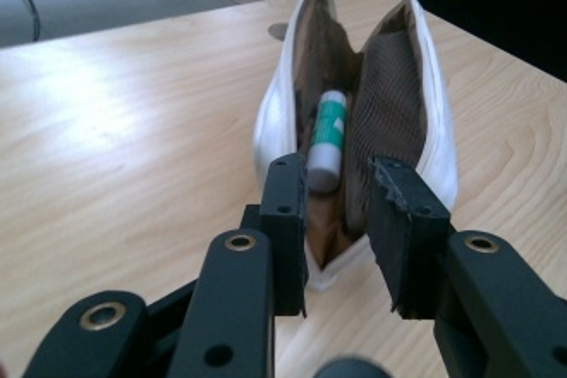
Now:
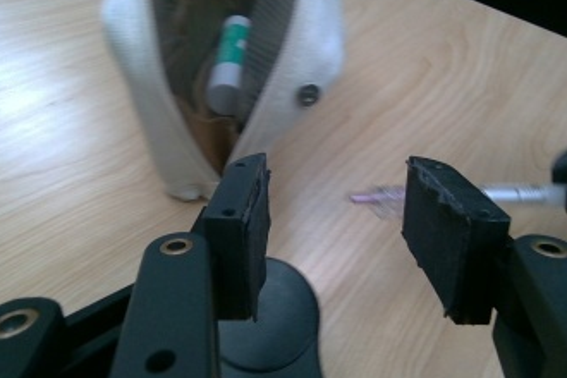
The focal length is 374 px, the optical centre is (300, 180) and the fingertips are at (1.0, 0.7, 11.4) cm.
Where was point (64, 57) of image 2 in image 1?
[179, 115]
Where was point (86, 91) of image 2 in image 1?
[197, 152]
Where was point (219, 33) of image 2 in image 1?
[316, 111]
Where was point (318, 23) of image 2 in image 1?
[443, 158]
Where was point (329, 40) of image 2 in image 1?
[449, 173]
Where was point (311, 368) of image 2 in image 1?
out of view
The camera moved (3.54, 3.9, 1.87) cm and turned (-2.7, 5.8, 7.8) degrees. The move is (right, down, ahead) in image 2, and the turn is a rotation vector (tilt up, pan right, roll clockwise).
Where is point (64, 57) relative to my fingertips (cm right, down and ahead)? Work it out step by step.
Match in image 1: (179, 115)
Lens distortion: small
Without the rotation = (179, 115) rotated by (2.7, -5.8, -7.8) degrees = (125, 114)
Shift in x = 125 - 64 = 61 px
Pixels from centre = 125 - 300 = -175 px
Depth = (focal length × move right - pixels from centre × move ahead) / shift = (374 × 3.54 - (-175) × 1.87) / 61 = (1323.96 - (-327.25)) / 61 = 1651.21 / 61 = 27.1 cm
Right of the camera ≈ -17.4 cm
Down from the camera ≈ -9.0 cm
From the fingertips = (right, down, depth) - fingertips = (-17.4, -9.0, 27.1) - (1.0, 0.7, 11.4) = (-18.4, -9.7, 15.7) cm
Is that point where the fingertips would close? no
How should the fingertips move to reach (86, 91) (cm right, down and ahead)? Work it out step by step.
Match in image 1: (197, 152)
Lens distortion: small
Without the rotation = (197, 152) rotated by (2.7, -5.8, -7.8) degrees = (150, 150)
Shift in x = 150 - 86 = 64 px
Pixels from centre = 150 - 300 = -150 px
Depth = (focal length × move right - pixels from centre × move ahead) / shift = (374 × 3.54 - (-150) × 1.87) / 64 = (1323.96 - (-280.5)) / 64 = 1604.46 / 64 = 25.1 cm
Right of the camera = (x - centre x) × depth / focal length = (86 - 300) × 25.1 / 374 = -14.4 cm
Down from the camera = (y - centre y) × depth / focal length = (91 - 180) × 25.1 / 374 = -6.0 cm
From the fingertips = (right, down, depth) - fingertips = (-14.4, -6.0, 25.1) - (1.0, 0.7, 11.4) = (-15.4, -6.7, 13.7) cm
Is that point where the fingertips would close? no
